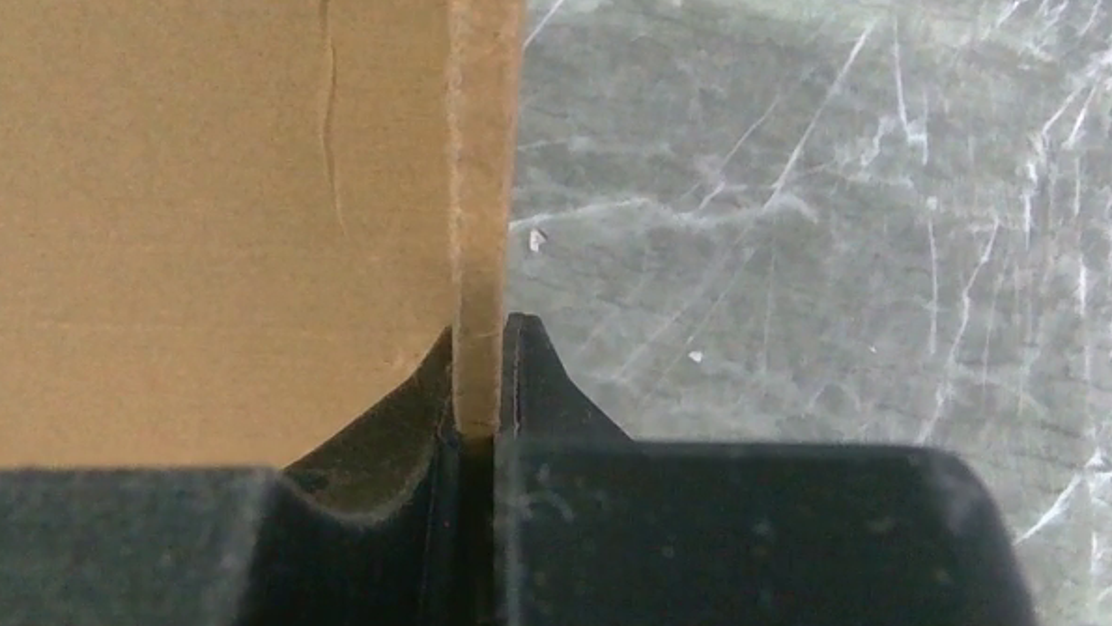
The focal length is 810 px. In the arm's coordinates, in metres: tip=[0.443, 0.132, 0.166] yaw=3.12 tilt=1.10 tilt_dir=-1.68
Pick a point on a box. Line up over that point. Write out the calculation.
Box: at (124, 8)
Going straight down, the gripper lands at: (451, 369)
Gap right in the picture ≈ -0.073 m
Gap up in the picture ≈ 0.060 m
Picture right, in the arm's axes = (cos(yaw), sin(yaw)) = (cos(3.12), sin(3.12)) = (-1.000, 0.022)
Picture up, in the arm's axes = (-sin(yaw), cos(yaw)) = (-0.022, -1.000)
Move = gap right × picture right + gap up × picture up = -0.073 × (-1.000, 0.022) + 0.060 × (-0.022, -1.000) = (0.072, -0.062) m
New position = tip + move = (0.443, 0.132) + (0.072, -0.062) = (0.515, 0.070) m
Length of the move = √(0.072² + (-0.062)²) = 0.095 m
Lined up before the move (within 0.02 m)? 0.095 ≥ 0.02, so no
